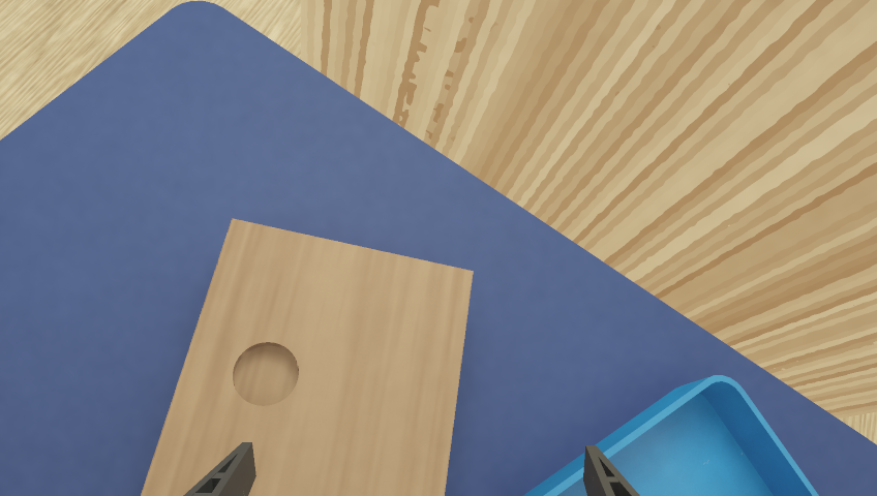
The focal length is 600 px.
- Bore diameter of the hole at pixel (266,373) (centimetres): 2.3
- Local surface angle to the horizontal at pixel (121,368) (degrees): 0
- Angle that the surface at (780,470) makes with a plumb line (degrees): 0
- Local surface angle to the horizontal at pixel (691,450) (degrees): 0
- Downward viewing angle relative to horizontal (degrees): 64
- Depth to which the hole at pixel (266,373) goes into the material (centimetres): 0.5
